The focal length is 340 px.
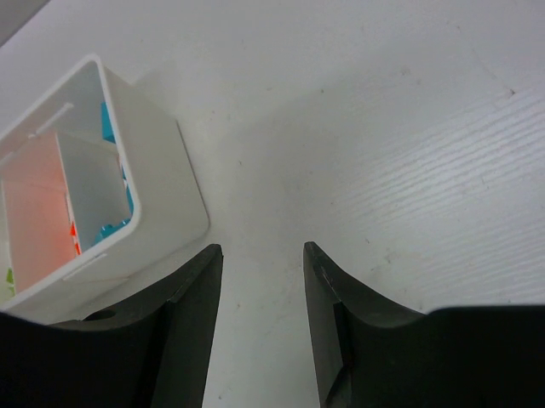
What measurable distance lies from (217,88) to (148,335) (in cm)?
27.8

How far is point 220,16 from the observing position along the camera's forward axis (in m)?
0.32

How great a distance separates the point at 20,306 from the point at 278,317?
7.47 inches

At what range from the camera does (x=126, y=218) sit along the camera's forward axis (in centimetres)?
31.2

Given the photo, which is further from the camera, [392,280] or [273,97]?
[273,97]

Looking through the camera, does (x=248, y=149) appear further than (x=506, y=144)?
Yes

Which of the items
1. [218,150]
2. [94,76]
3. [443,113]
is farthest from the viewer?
[218,150]

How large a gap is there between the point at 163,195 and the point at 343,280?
6.56 inches

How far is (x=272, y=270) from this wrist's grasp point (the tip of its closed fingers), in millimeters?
113

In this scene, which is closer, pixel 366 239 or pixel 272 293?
pixel 366 239

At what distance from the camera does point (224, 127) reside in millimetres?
296

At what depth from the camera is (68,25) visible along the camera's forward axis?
0.42 m

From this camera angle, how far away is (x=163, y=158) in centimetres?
25.6

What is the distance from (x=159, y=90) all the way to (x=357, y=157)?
21.5cm

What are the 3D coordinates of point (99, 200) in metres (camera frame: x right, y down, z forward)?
(-0.153, -0.006, 0.293)

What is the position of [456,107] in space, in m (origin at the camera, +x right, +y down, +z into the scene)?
(0.119, -0.065, 0.218)

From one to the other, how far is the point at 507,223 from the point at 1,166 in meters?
0.40

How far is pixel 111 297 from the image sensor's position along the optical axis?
0.33 meters

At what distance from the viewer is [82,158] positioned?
11.71 inches

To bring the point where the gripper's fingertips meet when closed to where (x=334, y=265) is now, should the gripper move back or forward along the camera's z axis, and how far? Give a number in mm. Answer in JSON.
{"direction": "back", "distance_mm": 37}

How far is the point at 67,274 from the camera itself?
0.23 metres

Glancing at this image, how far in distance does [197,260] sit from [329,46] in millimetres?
216

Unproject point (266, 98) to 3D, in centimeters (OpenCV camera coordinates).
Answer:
(-0.7, -9.1, 28.1)

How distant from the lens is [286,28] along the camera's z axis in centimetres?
28.2

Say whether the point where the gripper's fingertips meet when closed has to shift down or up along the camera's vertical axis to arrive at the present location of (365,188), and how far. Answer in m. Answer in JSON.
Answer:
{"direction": "up", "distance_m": 0.032}

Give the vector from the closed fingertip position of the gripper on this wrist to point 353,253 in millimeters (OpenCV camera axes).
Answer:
(60, 14, 84)

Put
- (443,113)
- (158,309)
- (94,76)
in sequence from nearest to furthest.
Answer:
(158,309), (443,113), (94,76)
